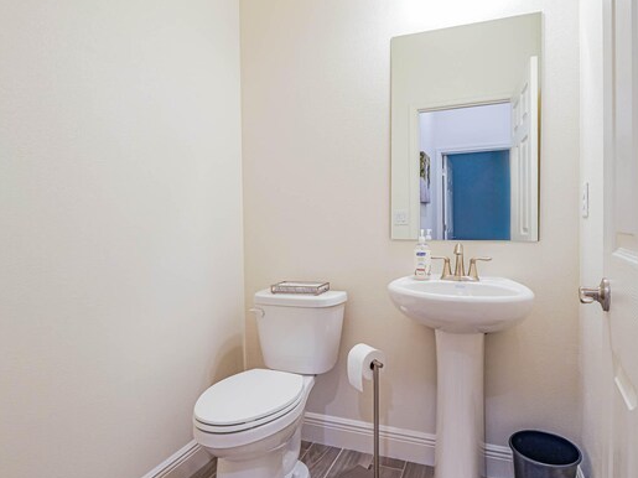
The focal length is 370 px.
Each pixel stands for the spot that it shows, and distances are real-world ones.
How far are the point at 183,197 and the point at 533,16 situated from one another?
5.29ft

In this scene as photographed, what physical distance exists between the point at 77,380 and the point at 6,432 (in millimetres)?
197

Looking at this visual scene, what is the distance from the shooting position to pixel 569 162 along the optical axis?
4.58 feet

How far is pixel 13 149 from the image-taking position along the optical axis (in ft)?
3.48

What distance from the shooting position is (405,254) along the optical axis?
1.68m

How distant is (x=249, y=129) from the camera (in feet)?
6.48

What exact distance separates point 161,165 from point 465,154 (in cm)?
127

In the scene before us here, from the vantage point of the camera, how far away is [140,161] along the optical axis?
1427 mm

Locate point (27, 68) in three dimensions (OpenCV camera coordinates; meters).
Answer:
(-0.83, -0.49, 1.08)

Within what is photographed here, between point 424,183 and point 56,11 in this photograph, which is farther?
point 424,183

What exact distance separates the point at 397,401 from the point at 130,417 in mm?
1092

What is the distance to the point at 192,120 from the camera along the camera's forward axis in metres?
1.67

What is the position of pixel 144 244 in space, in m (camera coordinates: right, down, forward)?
(-0.66, 0.02, 1.45)

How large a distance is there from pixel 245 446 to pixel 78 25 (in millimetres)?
1435

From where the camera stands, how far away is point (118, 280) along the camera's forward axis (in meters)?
1.35

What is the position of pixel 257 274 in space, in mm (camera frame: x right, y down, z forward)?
(-325, 185, 2004)

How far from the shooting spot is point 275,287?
171 cm

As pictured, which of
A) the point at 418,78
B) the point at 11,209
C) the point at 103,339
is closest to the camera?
the point at 11,209

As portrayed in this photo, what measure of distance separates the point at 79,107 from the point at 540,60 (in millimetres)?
1684

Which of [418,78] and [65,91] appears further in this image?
[418,78]

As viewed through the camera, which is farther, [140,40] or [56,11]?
[140,40]

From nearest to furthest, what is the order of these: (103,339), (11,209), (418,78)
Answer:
(11,209)
(103,339)
(418,78)

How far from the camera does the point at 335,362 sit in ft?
5.76
